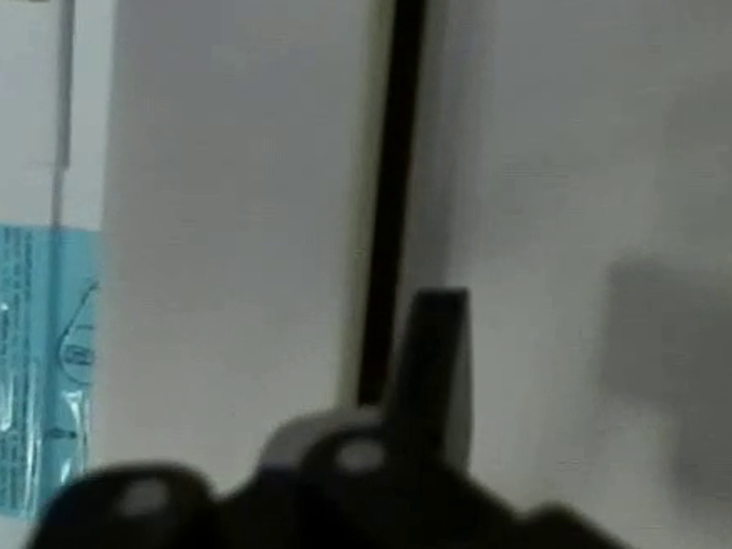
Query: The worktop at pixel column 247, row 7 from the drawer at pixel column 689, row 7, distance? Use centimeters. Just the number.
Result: 5.9
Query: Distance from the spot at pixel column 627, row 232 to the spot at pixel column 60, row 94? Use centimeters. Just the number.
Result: 23.7
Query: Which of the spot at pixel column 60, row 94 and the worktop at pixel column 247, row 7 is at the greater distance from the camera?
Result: spot at pixel column 60, row 94
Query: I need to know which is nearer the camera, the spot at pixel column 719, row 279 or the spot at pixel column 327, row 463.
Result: spot at pixel column 327, row 463
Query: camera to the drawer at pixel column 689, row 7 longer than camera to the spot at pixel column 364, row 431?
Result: Yes.
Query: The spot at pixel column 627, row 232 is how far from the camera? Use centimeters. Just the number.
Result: 16.9
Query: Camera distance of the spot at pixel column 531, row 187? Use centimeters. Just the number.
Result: 17.0
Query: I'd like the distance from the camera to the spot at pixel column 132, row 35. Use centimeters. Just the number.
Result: 17.1
